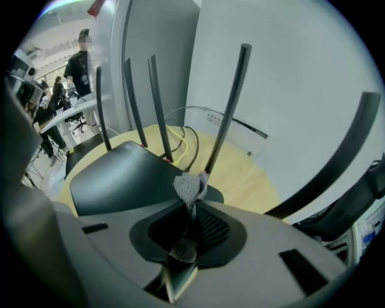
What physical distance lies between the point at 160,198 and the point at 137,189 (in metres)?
0.04

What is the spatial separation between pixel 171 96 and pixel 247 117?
0.46 meters

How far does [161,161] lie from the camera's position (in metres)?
0.17

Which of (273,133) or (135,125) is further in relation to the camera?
(135,125)

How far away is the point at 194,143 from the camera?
30.7cm

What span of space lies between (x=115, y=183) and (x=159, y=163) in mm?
86

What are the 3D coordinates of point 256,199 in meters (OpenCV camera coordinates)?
(0.159, 0.113, 0.183)

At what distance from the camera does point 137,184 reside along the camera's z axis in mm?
128

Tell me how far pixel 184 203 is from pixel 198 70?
0.48 metres

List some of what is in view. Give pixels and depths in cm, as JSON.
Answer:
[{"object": "small grey cloth", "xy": [189, 186], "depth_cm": 10.6}]

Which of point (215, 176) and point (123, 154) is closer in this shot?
point (123, 154)

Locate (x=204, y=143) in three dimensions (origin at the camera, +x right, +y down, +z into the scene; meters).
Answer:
(0.044, -0.033, 0.316)

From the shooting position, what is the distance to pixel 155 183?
13.5 centimetres

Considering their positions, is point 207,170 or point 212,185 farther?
point 212,185

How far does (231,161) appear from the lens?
271mm

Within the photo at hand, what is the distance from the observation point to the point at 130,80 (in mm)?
125

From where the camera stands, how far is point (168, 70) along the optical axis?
0.38 m

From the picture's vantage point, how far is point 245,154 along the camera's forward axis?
1.026 ft
